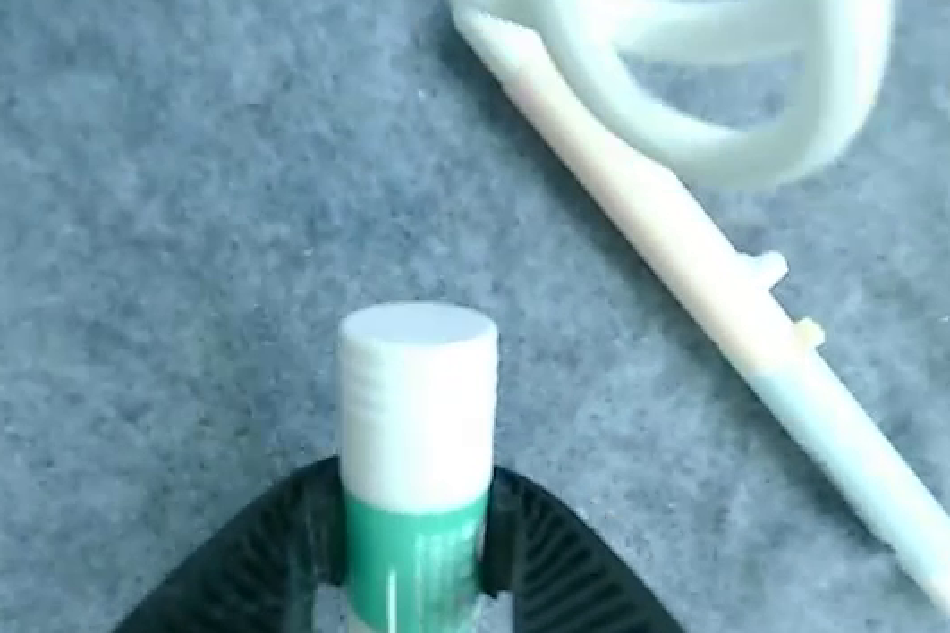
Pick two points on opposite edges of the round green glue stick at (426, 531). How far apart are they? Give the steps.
Actual size ≈ 1.9 cm
Endpoints: (347, 531), (482, 531)
Apparent size = 482 - 347 = 135 px
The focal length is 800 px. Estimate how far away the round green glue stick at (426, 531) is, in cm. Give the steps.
Distance = focal length * actual size / apparent size = 800 * 1.9 / 135 = 11.3 cm
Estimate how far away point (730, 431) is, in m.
0.144
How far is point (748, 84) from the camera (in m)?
0.131
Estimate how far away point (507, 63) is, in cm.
12.4
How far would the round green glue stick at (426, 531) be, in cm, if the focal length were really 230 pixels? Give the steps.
Distance = focal length * actual size / apparent size = 230 * 1.9 / 135 = 3.2 cm
